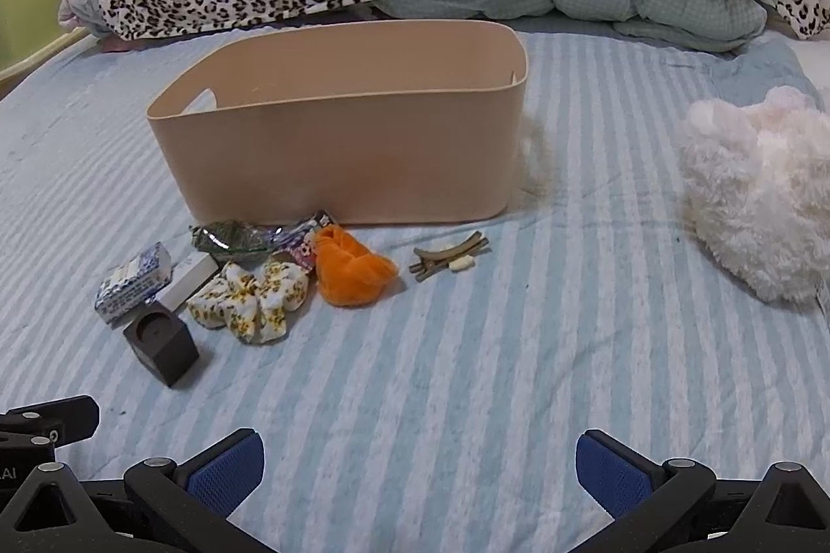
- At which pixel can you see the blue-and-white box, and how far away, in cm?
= column 134, row 280, 31.2 centimetres
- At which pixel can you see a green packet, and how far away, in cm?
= column 232, row 240, 34.8 centimetres
